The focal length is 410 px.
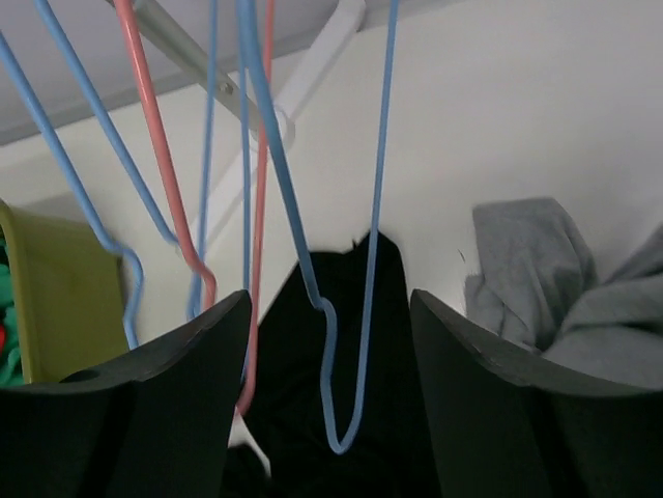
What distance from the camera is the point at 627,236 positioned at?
40.6 cm

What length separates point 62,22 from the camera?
44.2 cm

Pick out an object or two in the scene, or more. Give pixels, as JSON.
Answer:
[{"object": "blue hanger", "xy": [327, 375]}]

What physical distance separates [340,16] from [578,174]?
0.322 m

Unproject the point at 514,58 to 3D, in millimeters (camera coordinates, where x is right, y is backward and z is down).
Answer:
(202, -446, -217)

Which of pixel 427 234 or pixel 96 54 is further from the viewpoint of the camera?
pixel 96 54

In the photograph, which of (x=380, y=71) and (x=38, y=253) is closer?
(x=38, y=253)

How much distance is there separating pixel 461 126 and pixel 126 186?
44.5 centimetres

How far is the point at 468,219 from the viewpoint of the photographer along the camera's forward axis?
44.5cm

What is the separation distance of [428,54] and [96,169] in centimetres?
47.3

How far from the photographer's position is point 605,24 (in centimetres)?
42.6

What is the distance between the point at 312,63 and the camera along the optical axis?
48.1 centimetres

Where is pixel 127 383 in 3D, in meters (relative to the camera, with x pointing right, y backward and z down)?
(-0.035, -0.069, 0.022)

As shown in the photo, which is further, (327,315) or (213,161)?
(213,161)

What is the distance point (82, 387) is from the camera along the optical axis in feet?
0.211

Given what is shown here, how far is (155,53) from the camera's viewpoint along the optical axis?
20.35 inches

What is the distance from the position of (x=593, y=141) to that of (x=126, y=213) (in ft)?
1.887

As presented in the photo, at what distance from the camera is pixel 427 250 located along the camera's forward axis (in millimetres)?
452
